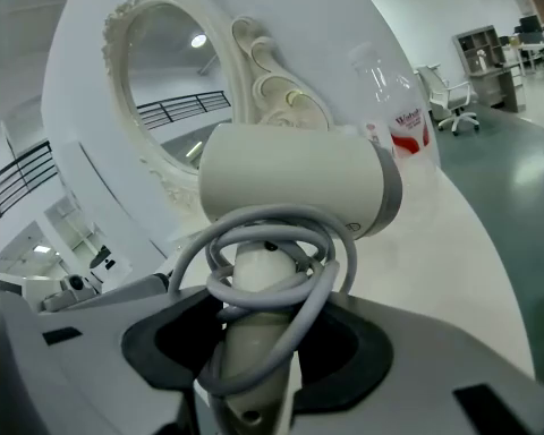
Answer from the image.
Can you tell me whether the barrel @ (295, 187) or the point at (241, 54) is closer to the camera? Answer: The barrel @ (295, 187).
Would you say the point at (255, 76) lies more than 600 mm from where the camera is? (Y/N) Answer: N.
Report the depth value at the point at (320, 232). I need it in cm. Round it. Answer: Approx. 9 cm.
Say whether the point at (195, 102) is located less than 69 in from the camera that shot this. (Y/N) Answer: N.
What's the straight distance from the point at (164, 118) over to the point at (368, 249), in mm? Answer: Approx. 4611 mm.
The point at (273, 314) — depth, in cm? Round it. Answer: Approx. 8 cm.
